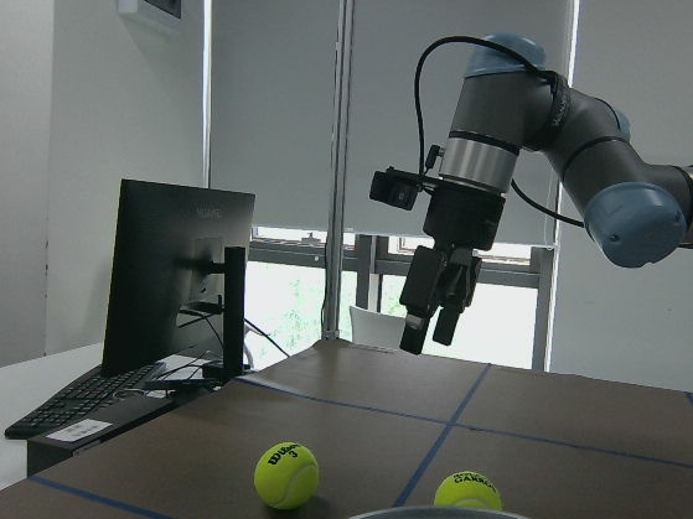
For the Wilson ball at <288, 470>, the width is 7 centimeters.
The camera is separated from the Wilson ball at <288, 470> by 60 centimeters.
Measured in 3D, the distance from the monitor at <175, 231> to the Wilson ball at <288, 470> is 58 centimeters.
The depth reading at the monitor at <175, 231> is 103 centimeters.
